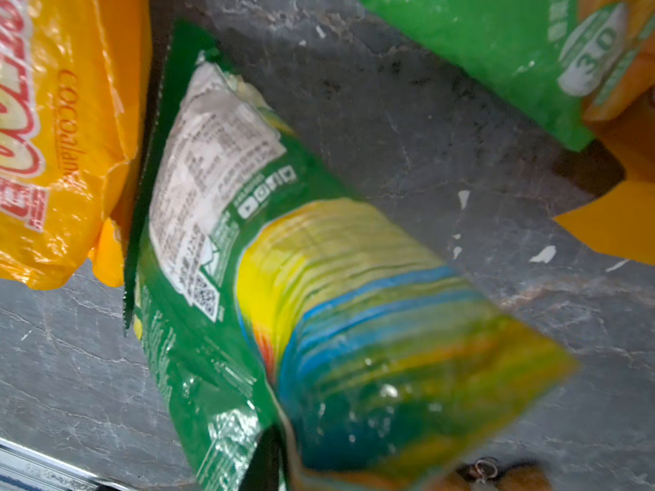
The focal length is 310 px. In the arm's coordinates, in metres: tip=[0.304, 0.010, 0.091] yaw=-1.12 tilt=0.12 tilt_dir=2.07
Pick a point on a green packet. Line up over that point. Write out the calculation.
Green packet: pixel (569, 48)
Spot straight below the gripper: (313, 290)
Error right in the picture ≈ 0.072 m
Error up in the picture ≈ 0.098 m
Picture right, in the arm's axes = (cos(yaw), sin(yaw)) = (cos(-1.12), sin(-1.12)) = (0.436, -0.900)
Picture up, in the arm's axes = (-sin(yaw), cos(yaw)) = (0.900, 0.436)
Move = error right × picture right + error up × picture up = 0.072 × (0.436, -0.900) + 0.098 × (0.900, 0.436) = (0.120, -0.022) m
Goal = tip + move = (0.304, 0.010) + (0.120, -0.022) = (0.424, -0.012) m
Length of the move = √(0.120² + (-0.022)²) = 0.122 m
Lined up before moving (within 0.02 m)? 0.122 ≥ 0.02, so no
